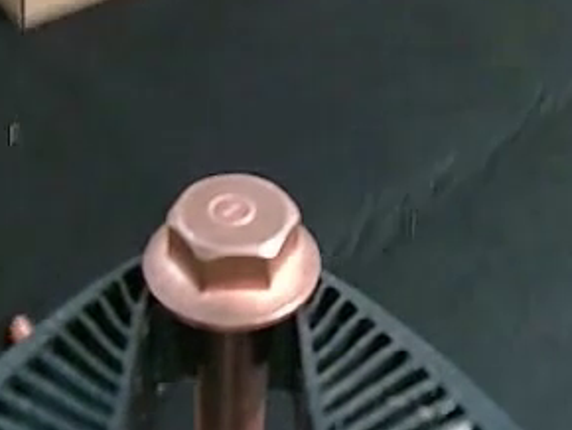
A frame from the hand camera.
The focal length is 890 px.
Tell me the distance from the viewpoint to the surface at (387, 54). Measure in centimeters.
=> The depth of the surface at (387, 54) is 49.7 centimeters.
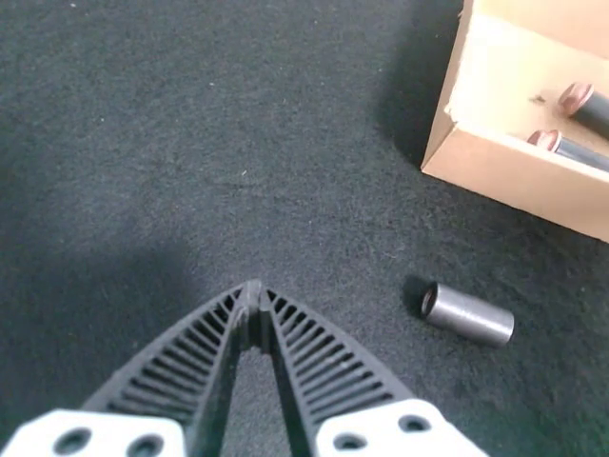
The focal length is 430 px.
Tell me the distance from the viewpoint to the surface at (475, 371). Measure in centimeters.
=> The depth of the surface at (475, 371) is 17.4 centimeters.
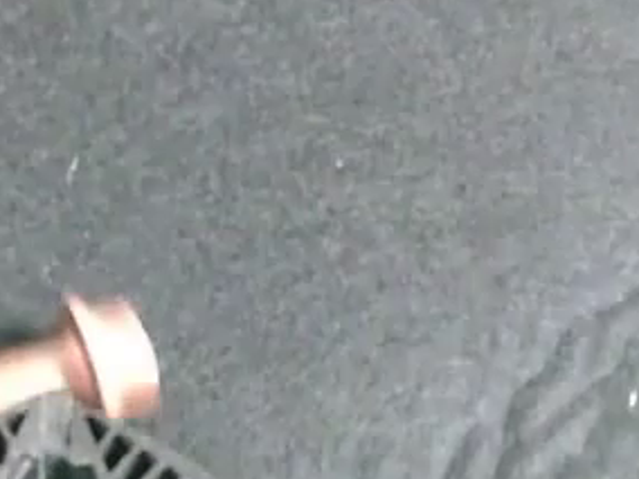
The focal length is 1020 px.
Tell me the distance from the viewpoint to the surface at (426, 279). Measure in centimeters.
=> The depth of the surface at (426, 279) is 20.6 centimeters.
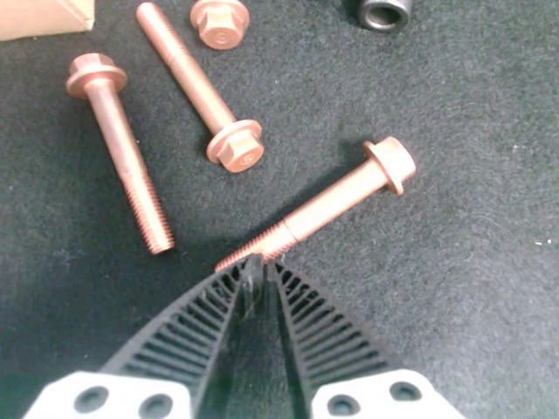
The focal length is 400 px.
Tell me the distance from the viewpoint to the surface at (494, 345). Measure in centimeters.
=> The depth of the surface at (494, 345) is 13.5 centimeters.
